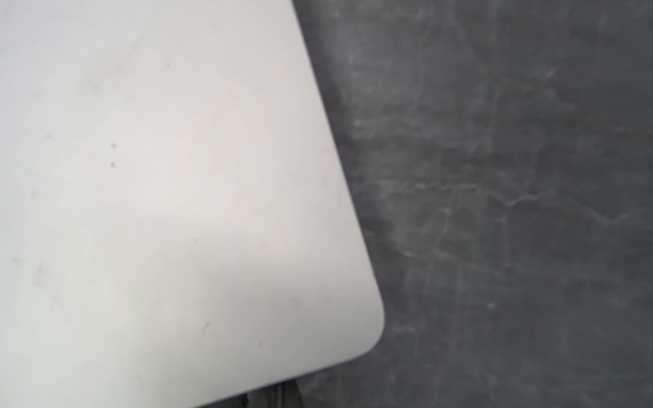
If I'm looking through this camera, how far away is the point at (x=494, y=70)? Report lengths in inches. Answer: 4.0in from the camera.
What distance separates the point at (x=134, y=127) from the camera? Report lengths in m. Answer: Close to 0.075m.
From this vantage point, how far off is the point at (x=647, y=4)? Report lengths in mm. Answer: Somewhere near 106mm.
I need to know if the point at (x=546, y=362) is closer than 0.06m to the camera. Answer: no
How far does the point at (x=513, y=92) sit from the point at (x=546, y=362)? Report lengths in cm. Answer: The distance is about 7.1cm.
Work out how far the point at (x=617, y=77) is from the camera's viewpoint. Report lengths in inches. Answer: Somewhere near 4.2in.
